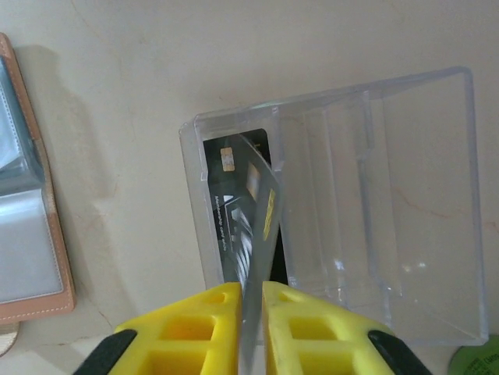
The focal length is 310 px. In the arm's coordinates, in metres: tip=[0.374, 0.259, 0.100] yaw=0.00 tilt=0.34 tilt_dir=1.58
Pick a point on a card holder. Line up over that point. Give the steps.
Card holder: at (37, 289)
Spot straight below the gripper: (252, 249)
Offset right in the image ~ -0.129 m
Offset up in the image ~ -0.039 m
Image right, in the arm's axes = (cos(yaw), sin(yaw)) = (cos(0.00), sin(0.00)) = (1.000, 0.000)
Image up, in the arm's axes = (-sin(yaw), cos(yaw)) = (0.000, 1.000)
Move = offset right * image right + offset up * image up = -0.129 * (1.000, 0.000) + (-0.039) * (0.000, 1.000) = (-0.129, -0.039) m
Target = tip + move = (0.374, 0.259) + (-0.129, -0.039) = (0.245, 0.220) m
Distance to move = sqrt((-0.129)**2 + (-0.039)**2) = 0.135 m
Lined up already (within 0.02 m)? 0.135 >= 0.02, so no
